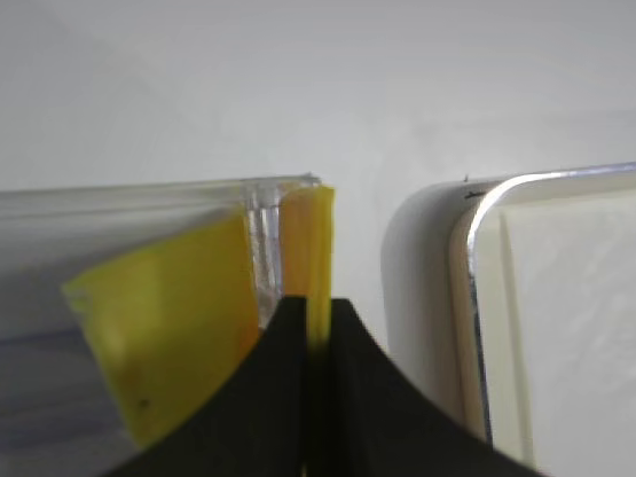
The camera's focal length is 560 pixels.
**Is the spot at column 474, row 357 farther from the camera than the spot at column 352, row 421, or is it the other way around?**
The spot at column 474, row 357

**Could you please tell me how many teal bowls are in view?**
There are no teal bowls in view.

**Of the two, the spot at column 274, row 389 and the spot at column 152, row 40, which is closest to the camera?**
The spot at column 274, row 389

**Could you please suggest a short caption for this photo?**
Yellow item beside a clear container edge

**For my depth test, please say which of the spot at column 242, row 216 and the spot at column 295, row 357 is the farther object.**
The spot at column 242, row 216

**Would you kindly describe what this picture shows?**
A blurry close-up shows dark gripper fingers near a flat yellow item and the edge of a clear container, with a pale, rounded-corner object to the right on a light grey surface.

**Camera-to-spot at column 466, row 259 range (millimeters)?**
Roughly 207 mm

